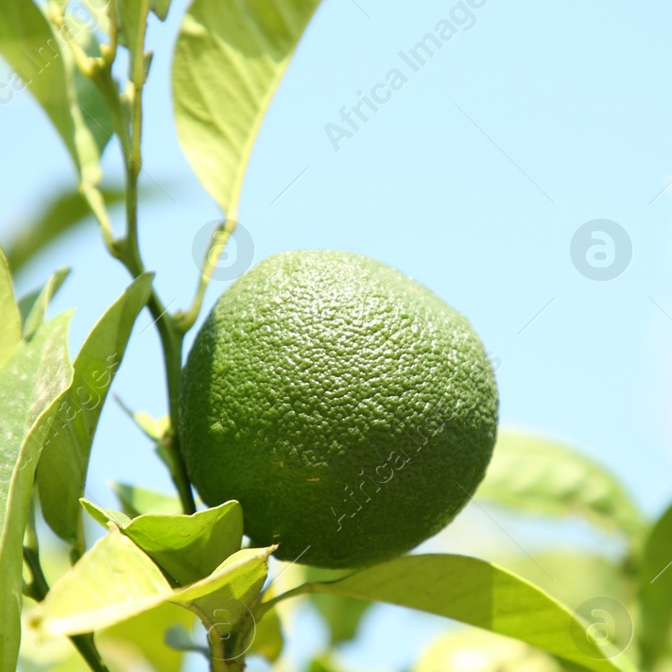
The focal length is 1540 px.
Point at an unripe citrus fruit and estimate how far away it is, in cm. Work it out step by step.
Pixel: (337, 407)
Edge pixels: (214, 308), (458, 508)
Size in the image = √((458 − 214)² + (508 − 308)²) = 315 px
Physical size ≈ 5.9 cm
Depth = focal length × physical size ÷ size in the image = 1540 × 5.9 ÷ 315 = 28.8 cm
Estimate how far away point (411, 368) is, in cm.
28.9
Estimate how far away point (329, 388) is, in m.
0.285
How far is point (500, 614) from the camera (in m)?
0.302
